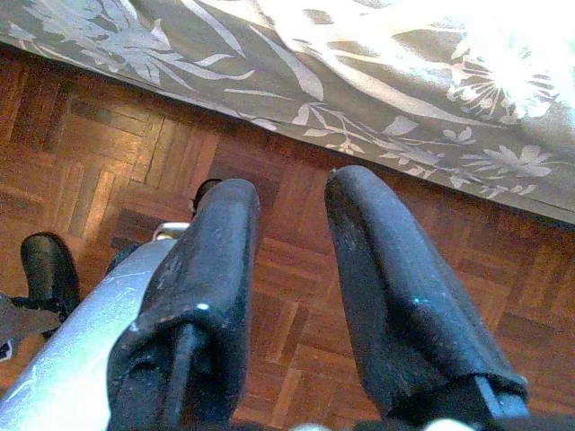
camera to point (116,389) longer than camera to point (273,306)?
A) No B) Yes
A
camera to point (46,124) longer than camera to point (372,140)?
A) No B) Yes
B
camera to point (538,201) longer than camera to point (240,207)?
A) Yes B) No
A
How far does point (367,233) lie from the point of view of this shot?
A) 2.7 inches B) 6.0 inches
A
